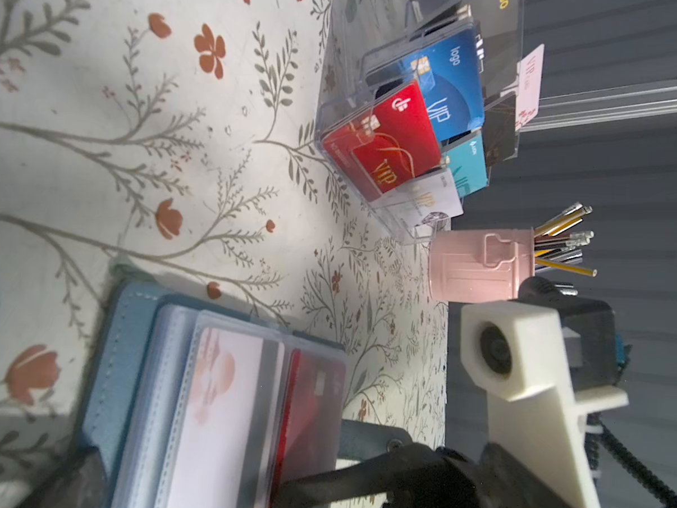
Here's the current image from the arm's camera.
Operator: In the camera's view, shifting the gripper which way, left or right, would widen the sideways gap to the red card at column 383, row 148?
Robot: left
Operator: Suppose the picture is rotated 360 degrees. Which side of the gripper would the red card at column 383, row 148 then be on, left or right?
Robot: right
